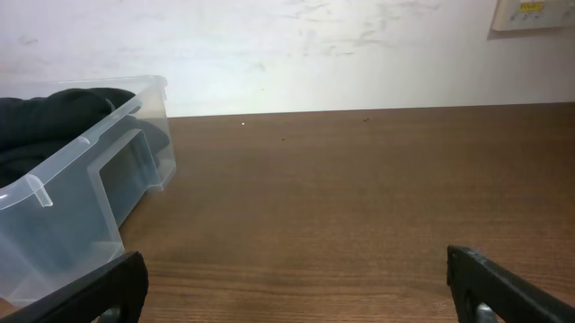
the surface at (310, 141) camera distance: 19.9 inches.
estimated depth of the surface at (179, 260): 11.8 inches.
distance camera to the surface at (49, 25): 21.9 inches.
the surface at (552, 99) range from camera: 22.5 inches.
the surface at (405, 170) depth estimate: 16.2 inches.
